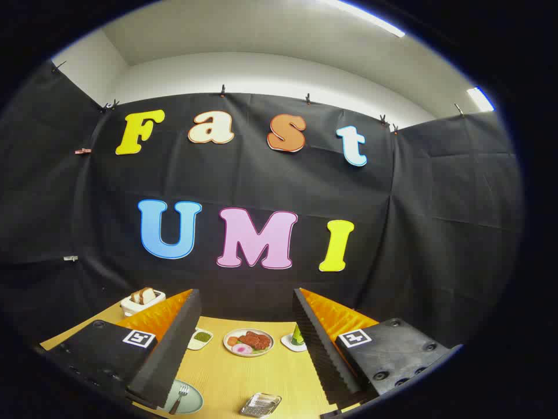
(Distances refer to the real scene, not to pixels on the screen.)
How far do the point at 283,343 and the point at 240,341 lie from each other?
177mm

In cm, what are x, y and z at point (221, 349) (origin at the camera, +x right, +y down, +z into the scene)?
(-19.5, 61.9, 51.5)

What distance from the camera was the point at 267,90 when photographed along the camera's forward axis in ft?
2.97

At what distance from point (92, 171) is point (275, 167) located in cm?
109.4

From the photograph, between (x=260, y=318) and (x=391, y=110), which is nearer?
(x=260, y=318)

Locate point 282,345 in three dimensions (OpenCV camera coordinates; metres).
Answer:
(0.044, 0.625, 0.583)

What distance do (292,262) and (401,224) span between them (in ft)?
2.14

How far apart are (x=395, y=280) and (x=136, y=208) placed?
56.70 inches

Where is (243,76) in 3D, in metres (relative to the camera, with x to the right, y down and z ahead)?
(-0.174, -0.952, 0.888)

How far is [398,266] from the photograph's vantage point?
85.3 centimetres

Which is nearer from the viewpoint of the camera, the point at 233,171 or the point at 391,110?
the point at 233,171

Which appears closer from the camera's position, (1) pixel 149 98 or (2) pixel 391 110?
(1) pixel 149 98

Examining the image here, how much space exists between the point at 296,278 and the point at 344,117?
1.04 m

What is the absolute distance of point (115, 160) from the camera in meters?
0.74

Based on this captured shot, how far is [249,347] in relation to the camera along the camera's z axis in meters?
0.54

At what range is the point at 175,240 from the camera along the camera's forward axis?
793 millimetres

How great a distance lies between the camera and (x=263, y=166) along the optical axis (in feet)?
2.84

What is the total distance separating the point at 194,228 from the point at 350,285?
88.8 cm

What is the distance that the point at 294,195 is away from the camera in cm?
88.5

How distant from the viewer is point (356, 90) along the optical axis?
1001mm

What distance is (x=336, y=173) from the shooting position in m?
0.92
